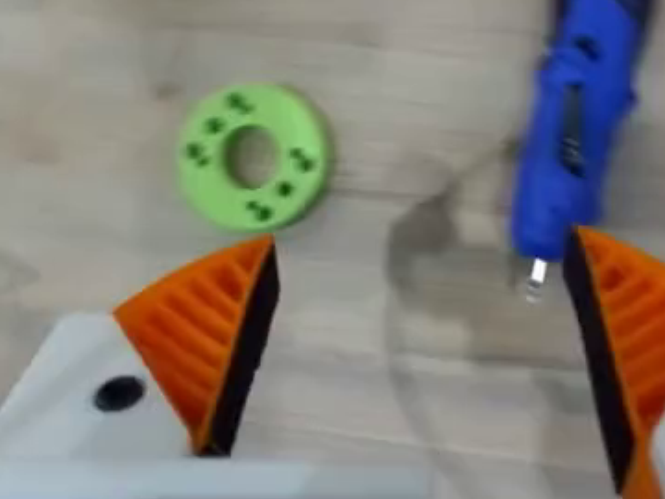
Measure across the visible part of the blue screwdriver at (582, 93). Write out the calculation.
True size ≈ 5.2 cm
Endpoints: (536, 84), (632, 103)
Apparent size = √((632 − 536)² + (103 − 84)²) = 98 px
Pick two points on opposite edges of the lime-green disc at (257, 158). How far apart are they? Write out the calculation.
True size ≈ 9.2 cm
Endpoints: (178, 158), (329, 158)
Apparent size = 329 − 178 = 151 px
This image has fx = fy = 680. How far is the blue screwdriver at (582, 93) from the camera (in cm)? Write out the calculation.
Distance from the camera = focal length × true size ÷ apparent size = 680 × 5.2 ÷ 98 = 36.1 cm
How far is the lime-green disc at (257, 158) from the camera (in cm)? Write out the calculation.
Distance from the camera = focal length × true size ÷ apparent size = 680 × 9.2 ÷ 151 = 41.4 cm
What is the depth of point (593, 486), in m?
0.401
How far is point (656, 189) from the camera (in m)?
0.389
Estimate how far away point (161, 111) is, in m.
0.423
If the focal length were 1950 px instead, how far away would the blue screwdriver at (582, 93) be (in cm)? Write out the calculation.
Distance from the camera = focal length × true size ÷ apparent size = 1950 × 5.2 ÷ 98 = 103.5 cm
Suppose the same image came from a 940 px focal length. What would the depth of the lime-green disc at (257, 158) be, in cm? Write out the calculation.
Distance from the camera = focal length × true size ÷ apparent size = 940 × 9.2 ÷ 151 = 57.3 cm
